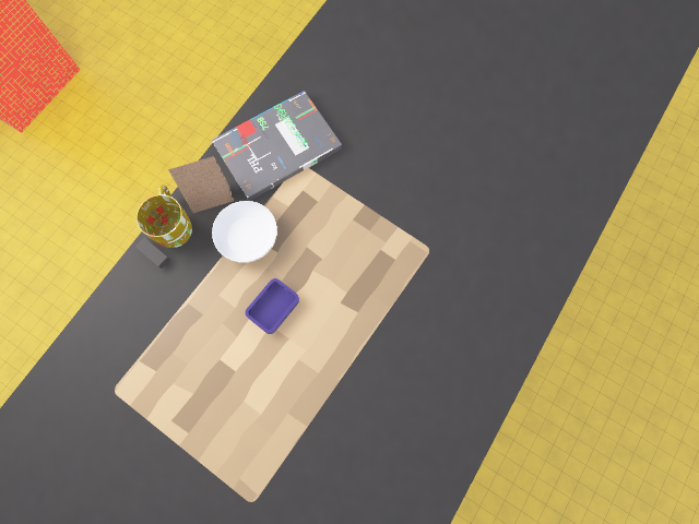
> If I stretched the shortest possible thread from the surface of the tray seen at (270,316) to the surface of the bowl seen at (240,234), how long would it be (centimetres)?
4.5 centimetres.
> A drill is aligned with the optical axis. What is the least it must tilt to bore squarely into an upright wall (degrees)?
74 degrees.
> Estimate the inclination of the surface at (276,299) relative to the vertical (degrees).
90 degrees.
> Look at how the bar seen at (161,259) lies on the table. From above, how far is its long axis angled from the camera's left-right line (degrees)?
39 degrees.
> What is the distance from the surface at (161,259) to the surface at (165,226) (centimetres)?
7.2 centimetres.
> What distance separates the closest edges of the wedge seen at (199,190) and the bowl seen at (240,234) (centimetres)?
2.9 centimetres.
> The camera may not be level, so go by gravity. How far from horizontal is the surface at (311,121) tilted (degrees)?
0 degrees.
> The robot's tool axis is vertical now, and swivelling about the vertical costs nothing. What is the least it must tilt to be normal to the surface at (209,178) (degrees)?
73 degrees.
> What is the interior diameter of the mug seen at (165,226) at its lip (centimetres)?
7.8 centimetres.
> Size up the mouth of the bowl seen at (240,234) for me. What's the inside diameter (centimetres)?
11.9 centimetres.
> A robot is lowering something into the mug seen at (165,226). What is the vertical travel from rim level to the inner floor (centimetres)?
7.4 centimetres.
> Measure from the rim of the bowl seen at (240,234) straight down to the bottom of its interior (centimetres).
3.1 centimetres.
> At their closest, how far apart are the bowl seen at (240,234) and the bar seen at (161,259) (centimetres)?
9.4 centimetres.
